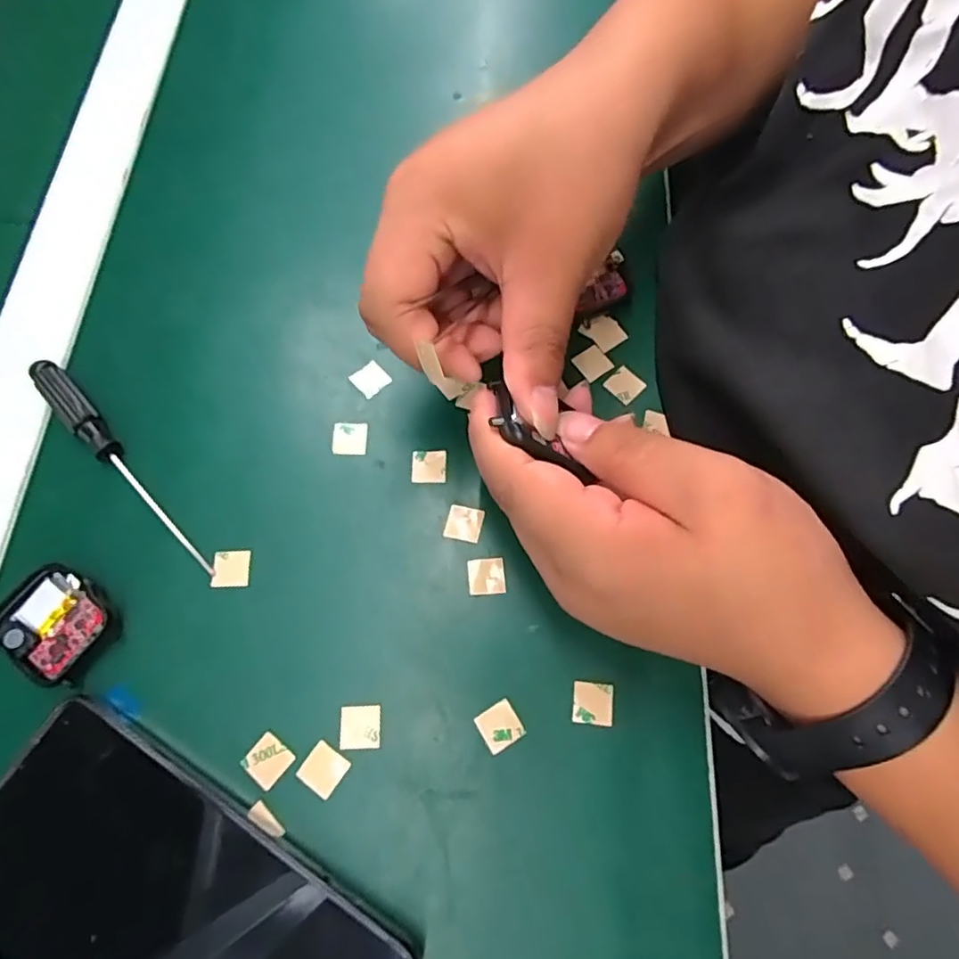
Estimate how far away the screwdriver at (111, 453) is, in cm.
26.7
